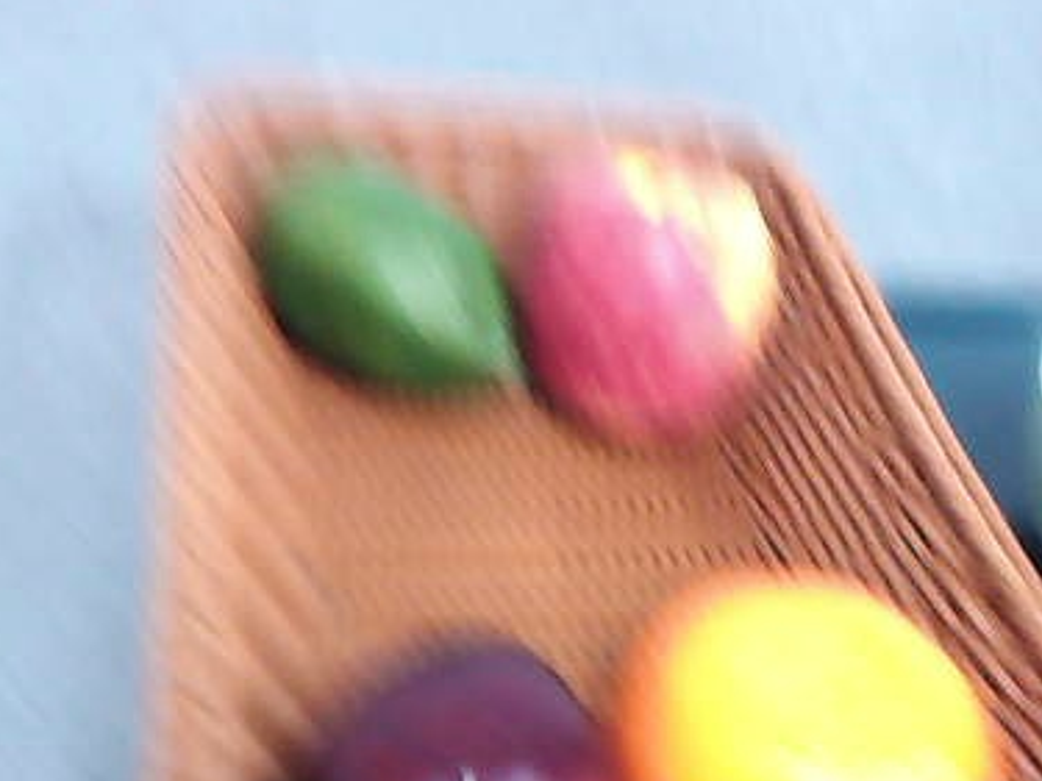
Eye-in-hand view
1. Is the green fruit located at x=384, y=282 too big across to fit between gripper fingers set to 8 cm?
No
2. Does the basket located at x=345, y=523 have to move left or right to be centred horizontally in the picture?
right
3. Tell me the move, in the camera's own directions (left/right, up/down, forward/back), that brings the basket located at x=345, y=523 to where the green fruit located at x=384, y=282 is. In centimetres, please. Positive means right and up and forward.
1.1, 6.7, 0.1
